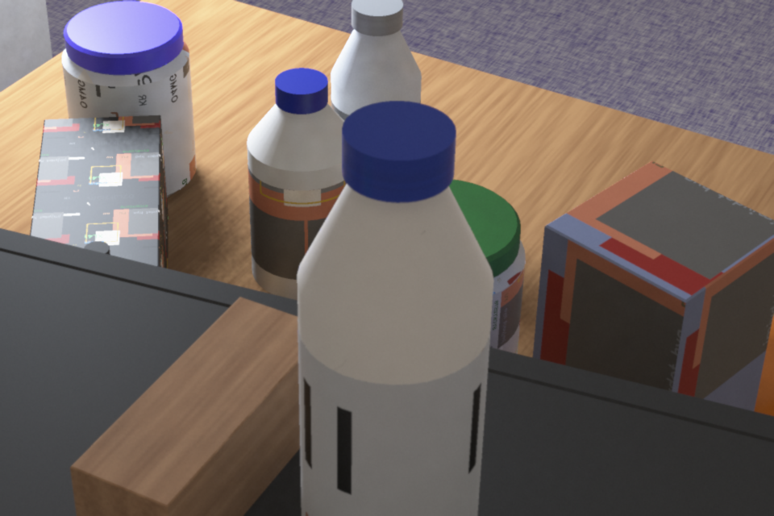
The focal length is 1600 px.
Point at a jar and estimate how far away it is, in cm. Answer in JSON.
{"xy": [134, 75], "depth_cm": 97.8}
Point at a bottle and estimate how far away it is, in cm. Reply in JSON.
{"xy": [393, 328], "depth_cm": 42.6}
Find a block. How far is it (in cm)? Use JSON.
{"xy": [203, 426], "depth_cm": 50.3}
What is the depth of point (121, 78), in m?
0.977
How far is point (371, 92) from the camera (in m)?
0.938
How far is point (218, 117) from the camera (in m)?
1.123
